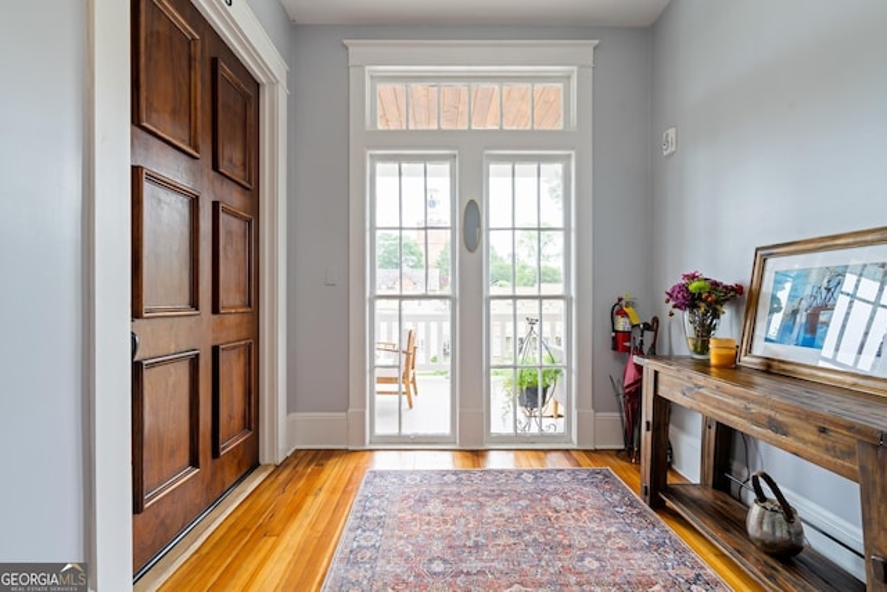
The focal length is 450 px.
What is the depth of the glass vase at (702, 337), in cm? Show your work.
Edge pixels: (699, 310), (699, 358)
Physical span ≈ 23.1 cm
Apparent span = 358 - 310 = 48 px
Distance = focal length * physical span / apparent span = 450 * 23.1 / 48 = 216.6 cm
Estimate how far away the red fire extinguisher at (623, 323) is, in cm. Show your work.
Edge pixels: (625, 294), (626, 353)
Physical span ≈ 38.1 cm
Apparent span = sqrt((626 - 625)^2 + (353 - 294)^2) = 59 px
Distance = focal length * physical span / apparent span = 450 * 38.1 / 59 = 290.6 cm
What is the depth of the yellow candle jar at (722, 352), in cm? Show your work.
Edge pixels: (722, 337), (722, 367)
Physical span ≈ 13.2 cm
Apparent span = 367 - 337 = 30 px
Distance = focal length * physical span / apparent span = 450 * 13.2 / 30 = 198.0 cm
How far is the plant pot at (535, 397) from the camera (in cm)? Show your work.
Edge pixels: (518, 397), (547, 397)
Physical span ≈ 19.8 cm
Apparent span = 547 - 518 = 29 px
Distance = focal length * physical span / apparent span = 450 * 19.8 / 29 = 307.2 cm
